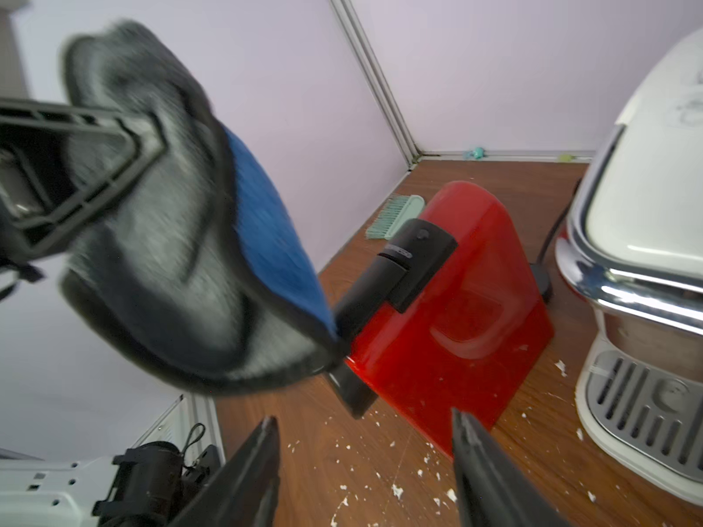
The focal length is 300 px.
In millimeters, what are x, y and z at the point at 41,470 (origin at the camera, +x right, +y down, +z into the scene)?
(-341, 211, 322)

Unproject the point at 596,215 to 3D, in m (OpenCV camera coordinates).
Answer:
(0.116, -0.021, 0.140)

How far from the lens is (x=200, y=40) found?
0.517 metres

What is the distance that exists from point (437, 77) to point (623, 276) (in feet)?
1.994

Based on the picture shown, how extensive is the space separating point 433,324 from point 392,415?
0.200 m

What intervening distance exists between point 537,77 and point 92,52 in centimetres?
56.7

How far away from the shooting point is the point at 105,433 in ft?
1.938

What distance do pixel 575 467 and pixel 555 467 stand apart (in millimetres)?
15

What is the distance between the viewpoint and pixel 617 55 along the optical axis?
0.382 m

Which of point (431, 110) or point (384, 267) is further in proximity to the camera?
point (431, 110)

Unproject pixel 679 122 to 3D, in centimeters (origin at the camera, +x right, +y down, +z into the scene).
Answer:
(15.5, -6.2, 14.0)

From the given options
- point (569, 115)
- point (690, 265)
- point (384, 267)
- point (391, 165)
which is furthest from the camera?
point (391, 165)

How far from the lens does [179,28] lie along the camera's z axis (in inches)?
19.56

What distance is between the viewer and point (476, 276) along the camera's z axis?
249 millimetres

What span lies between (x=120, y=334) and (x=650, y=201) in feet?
0.805

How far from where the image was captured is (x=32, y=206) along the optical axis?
138 mm

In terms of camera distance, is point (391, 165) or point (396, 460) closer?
point (396, 460)

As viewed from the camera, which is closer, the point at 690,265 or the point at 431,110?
the point at 690,265

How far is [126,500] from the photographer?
0.330 meters

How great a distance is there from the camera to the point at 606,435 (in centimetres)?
24.5

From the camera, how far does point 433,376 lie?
0.246 m

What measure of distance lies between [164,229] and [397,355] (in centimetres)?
17.0

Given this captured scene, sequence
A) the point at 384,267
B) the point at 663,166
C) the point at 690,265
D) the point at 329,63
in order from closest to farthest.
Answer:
the point at 690,265
the point at 663,166
the point at 384,267
the point at 329,63
